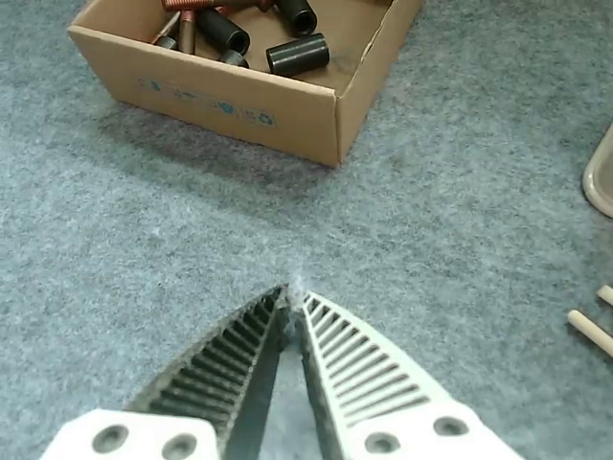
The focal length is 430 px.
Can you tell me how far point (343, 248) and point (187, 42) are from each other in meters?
0.164

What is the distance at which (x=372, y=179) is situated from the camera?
0.742 ft

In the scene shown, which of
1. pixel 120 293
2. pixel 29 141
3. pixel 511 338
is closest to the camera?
pixel 511 338

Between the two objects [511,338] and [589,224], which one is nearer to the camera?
[511,338]

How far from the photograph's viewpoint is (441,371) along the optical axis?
0.178 m

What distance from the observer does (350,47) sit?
10.68 inches

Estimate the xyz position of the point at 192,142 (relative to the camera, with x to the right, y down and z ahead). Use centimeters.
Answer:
(-6.4, -4.8, 24.7)

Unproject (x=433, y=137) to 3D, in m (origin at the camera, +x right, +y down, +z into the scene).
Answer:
(0.070, -0.049, 0.237)

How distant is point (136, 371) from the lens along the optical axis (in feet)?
0.609

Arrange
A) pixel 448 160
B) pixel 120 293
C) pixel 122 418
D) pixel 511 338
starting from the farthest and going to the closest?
pixel 448 160 → pixel 120 293 → pixel 511 338 → pixel 122 418

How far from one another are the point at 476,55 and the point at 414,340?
18.4 centimetres

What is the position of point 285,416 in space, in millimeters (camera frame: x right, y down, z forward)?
(-8, 75, 172)

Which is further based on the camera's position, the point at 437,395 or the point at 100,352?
the point at 100,352

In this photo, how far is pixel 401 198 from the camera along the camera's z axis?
219mm

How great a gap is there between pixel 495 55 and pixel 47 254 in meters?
0.276

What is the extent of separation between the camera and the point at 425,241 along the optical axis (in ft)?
0.679

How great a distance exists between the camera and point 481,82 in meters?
0.255

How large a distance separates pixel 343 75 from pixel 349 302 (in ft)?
0.464

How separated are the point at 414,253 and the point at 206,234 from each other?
0.335 feet

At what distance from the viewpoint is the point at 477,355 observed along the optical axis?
0.180 meters

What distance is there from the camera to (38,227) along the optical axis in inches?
8.90

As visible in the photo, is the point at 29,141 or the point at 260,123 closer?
the point at 260,123

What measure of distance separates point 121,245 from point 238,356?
14.1 centimetres
